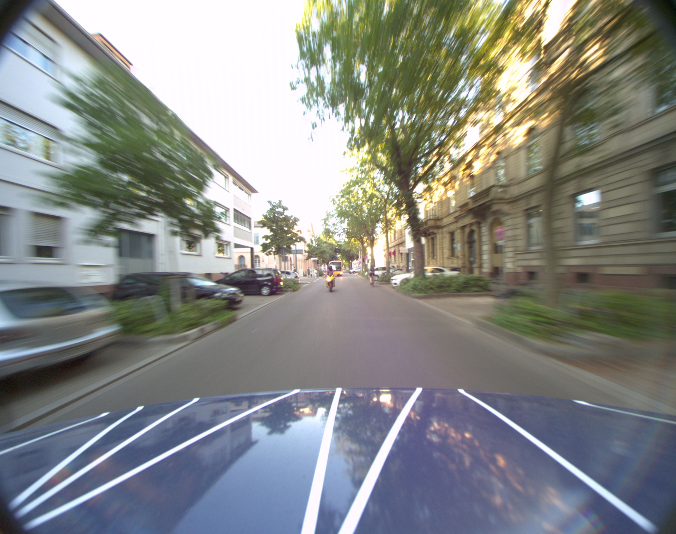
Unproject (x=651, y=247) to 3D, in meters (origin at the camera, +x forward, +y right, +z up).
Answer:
(7.35, 9.67, 0.68)

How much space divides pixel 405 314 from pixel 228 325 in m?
5.55

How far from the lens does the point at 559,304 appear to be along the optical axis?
178 inches

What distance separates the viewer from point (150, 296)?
26.9ft

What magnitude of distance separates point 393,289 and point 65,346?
48.0ft

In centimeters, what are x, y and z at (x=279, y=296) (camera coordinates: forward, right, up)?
(1448, -364, -162)

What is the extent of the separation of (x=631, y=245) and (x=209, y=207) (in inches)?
529

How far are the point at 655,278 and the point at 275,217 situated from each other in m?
18.6

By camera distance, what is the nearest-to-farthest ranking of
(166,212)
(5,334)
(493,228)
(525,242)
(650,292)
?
1. (5,334)
2. (166,212)
3. (650,292)
4. (525,242)
5. (493,228)

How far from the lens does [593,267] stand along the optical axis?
9.08 metres

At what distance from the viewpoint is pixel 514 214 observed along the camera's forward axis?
13.0 meters

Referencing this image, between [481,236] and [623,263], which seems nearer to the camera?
[623,263]

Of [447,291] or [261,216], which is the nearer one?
[447,291]

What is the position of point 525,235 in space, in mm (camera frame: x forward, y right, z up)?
(12467, 9803, 1778)

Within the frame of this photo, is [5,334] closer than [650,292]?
Yes

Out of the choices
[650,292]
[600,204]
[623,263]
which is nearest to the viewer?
[650,292]

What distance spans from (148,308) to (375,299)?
8543mm

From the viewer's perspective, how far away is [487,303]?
9.29 m

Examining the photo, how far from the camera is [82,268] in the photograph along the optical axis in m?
9.30

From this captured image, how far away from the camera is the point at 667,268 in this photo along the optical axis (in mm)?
7009

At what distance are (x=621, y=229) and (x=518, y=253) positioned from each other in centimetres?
463

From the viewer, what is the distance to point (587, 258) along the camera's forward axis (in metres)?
9.27

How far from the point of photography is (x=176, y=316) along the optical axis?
6.01 m
